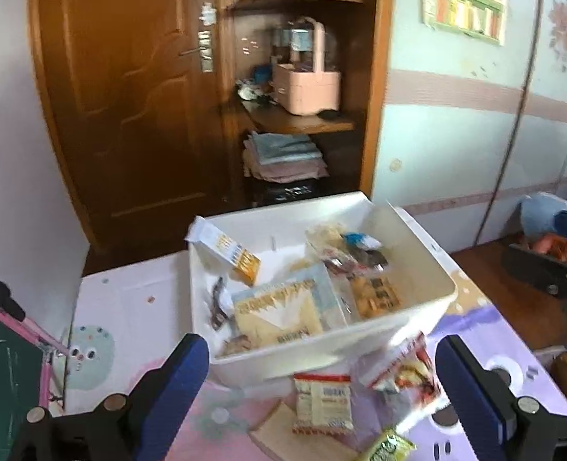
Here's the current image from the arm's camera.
Which one's further back, the white bin located at (423, 312) or the spot at (491, 204)?

The spot at (491, 204)

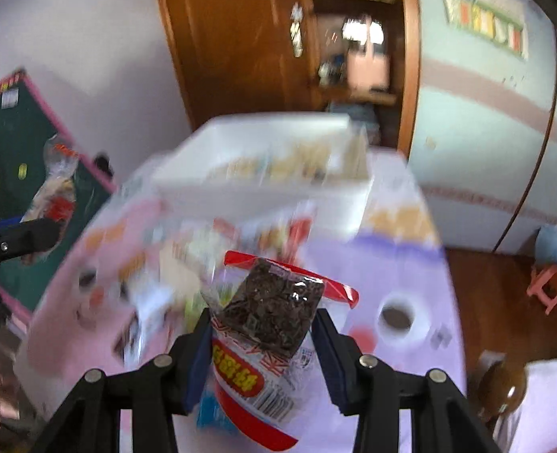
Which one's further back, the spot at (421, 155) or the red-and-white label located at (242, 376)?

The spot at (421, 155)

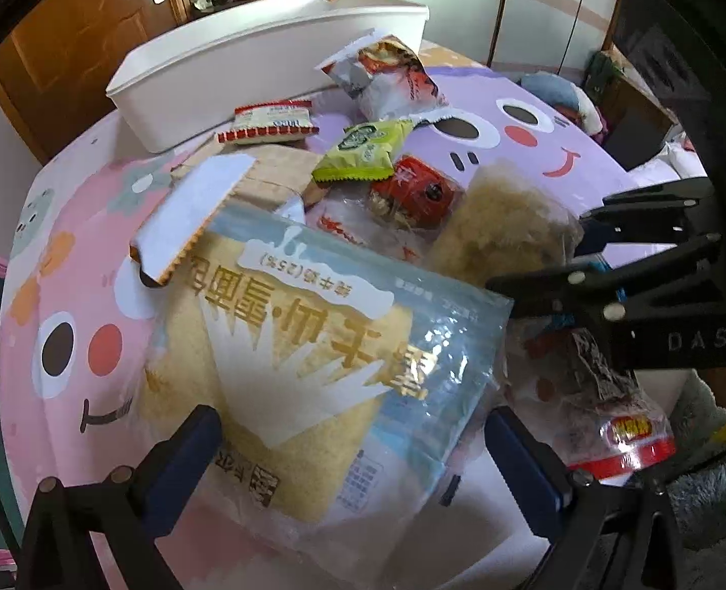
Which one's further back, the large pale-blue bread packet located at (312, 363) or the white storage box located at (271, 64)?

The white storage box

